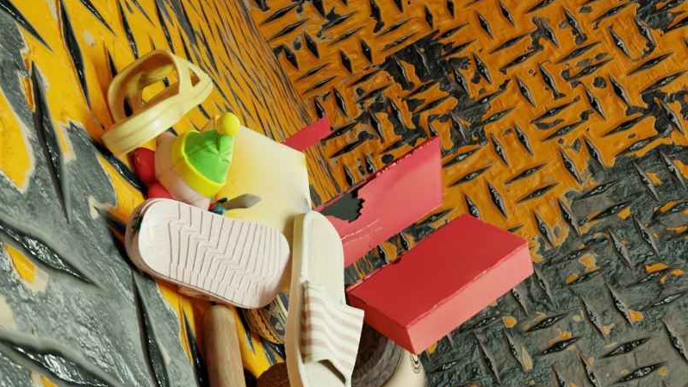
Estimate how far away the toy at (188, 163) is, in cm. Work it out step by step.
Edges: (132, 161), (240, 125)
Actual size across the view ≈ 12.6 cm
Apparent size = √((240 - 132)² + (161 - 125)²) = 114 px
Focal length ≈ 790 px
Distance = focal length · actual size / apparent size = 790 · 12.6 / 114 = 87.3 cm
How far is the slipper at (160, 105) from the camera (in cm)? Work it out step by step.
Edges: (102, 140), (198, 67)
Actual size across the view ≈ 13.7 cm
Apparent size = √((198 - 102)² + (140 - 67)²) = 121 px
Distance = focal length · actual size / apparent size = 790 · 13.7 / 121 = 89.4 cm
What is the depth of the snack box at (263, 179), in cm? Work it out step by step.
Edges: (227, 172), (311, 208)
Actual size across the view ≈ 11.4 cm
Apparent size = √((311 - 227)² + (208 - 172)²) = 91 px
Distance = focal length · actual size / apparent size = 790 · 11.4 / 91 = 99.0 cm
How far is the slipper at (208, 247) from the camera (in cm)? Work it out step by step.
Edges: (125, 230), (284, 275)
Actual size across the view ≈ 17.5 cm
Apparent size = √((284 - 125)² + (275 - 230)²) = 165 px
Distance = focal length · actual size / apparent size = 790 · 17.5 / 165 = 83.8 cm
